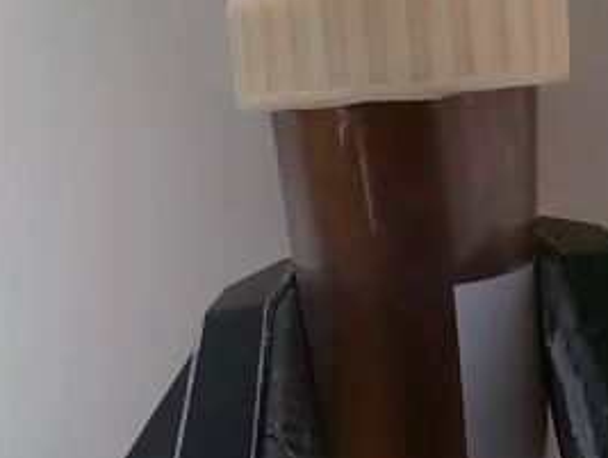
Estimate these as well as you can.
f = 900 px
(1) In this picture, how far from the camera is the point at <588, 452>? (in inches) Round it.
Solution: 3 inches, roughly.
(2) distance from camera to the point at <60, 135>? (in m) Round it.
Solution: Depth: 0.11 meters.
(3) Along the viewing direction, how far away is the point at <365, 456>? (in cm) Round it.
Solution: Looks like 9 centimeters.
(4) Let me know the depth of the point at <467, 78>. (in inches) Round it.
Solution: 3 inches, roughly.
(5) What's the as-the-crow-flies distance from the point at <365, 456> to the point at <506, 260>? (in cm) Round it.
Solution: 2 centimeters or so.
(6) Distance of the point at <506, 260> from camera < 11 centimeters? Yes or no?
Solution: yes
